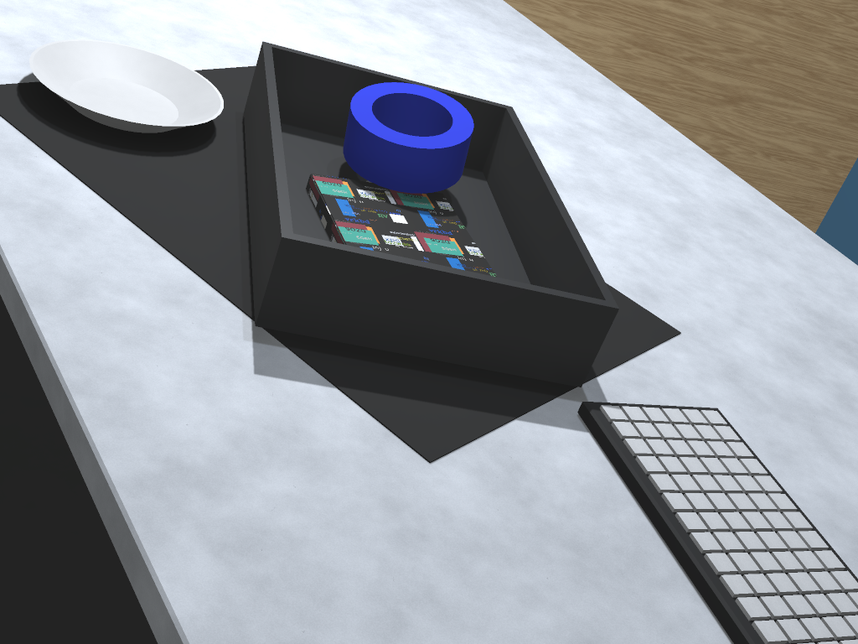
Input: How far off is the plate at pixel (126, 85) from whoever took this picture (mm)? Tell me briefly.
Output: Depth: 1094 mm.
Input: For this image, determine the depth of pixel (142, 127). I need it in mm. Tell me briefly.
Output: 1004 mm, roughly.
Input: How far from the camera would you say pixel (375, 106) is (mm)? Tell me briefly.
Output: 1083 mm from the camera.
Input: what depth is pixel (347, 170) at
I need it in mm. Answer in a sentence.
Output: I'd say 1099 mm.
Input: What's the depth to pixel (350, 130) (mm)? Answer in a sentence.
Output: I'd estimate 1057 mm.
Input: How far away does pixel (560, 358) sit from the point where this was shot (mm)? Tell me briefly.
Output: Looks like 888 mm.
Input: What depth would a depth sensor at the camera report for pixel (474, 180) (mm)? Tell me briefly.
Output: Roughly 1179 mm.
